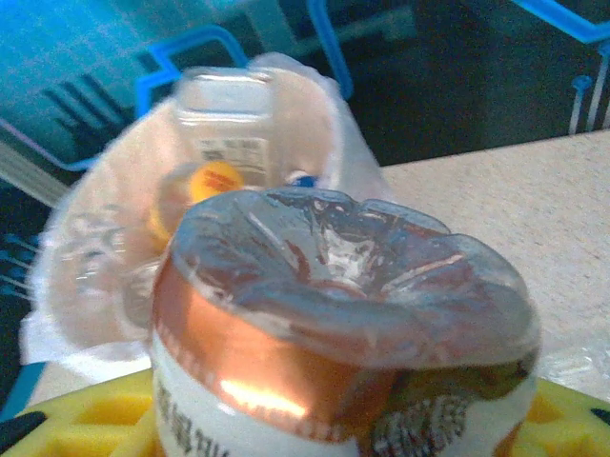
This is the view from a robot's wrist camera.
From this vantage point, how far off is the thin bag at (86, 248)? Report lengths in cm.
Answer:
30.6 centimeters
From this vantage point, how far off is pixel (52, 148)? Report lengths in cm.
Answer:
68.2 centimeters
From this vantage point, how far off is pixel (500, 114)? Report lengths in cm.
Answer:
48.7 centimeters
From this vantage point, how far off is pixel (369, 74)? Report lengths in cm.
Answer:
46.6 centimeters
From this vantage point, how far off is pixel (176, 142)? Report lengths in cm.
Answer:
38.5 centimeters
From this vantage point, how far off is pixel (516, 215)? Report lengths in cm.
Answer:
47.2 centimeters
